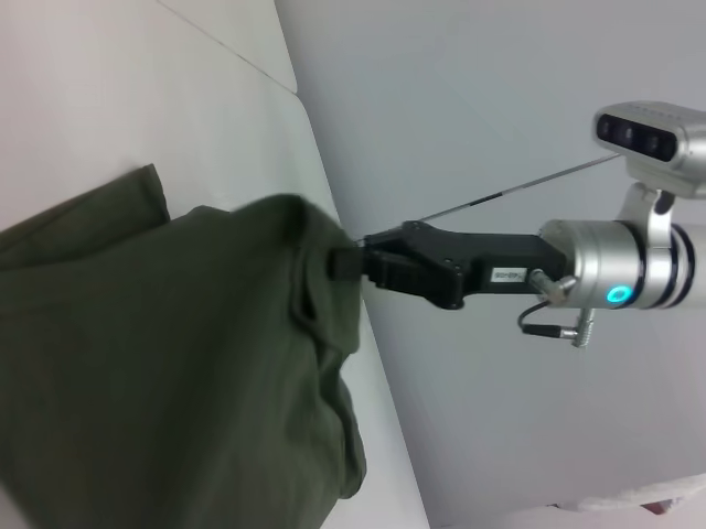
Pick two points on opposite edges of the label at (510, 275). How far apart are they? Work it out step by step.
Physical size ≈ 2.4 cm
Endpoints: (491, 275), (526, 275)
Size in pixels = 526 − 491 = 35 px
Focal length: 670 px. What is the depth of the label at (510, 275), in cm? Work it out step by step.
Depth = focal length × physical size / size in pixels = 670 × 2.4 / 35 = 45.9 cm
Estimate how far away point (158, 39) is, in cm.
52.2
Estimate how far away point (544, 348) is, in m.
0.80
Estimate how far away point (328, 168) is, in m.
0.87
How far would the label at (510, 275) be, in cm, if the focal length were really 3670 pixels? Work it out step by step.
Depth = focal length × physical size / size in pixels = 3670 × 2.4 / 35 = 251.7 cm
